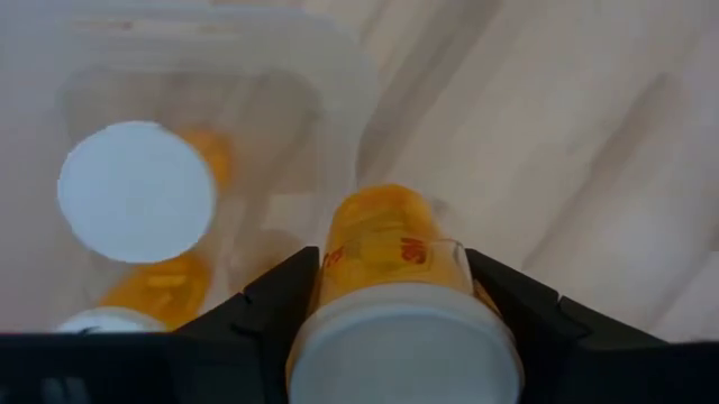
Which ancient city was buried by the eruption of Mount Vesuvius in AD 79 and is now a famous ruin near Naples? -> Pompeii was buried by the eruption of Mount Vesuvius.
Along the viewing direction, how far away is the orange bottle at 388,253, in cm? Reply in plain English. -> It's about 7.3 cm away.
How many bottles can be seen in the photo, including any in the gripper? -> There are three bottles in view.
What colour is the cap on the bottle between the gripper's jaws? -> White
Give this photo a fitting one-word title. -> Grasp
